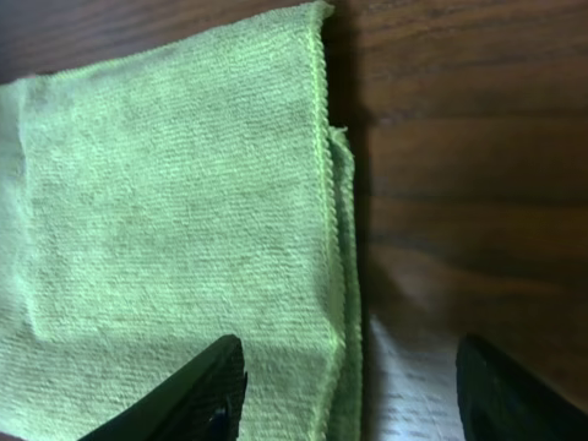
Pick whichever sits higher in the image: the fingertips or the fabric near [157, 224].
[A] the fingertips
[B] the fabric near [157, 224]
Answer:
[B]
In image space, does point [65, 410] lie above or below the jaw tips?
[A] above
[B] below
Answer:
[B]
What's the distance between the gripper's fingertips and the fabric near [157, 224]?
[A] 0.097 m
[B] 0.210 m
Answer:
[A]
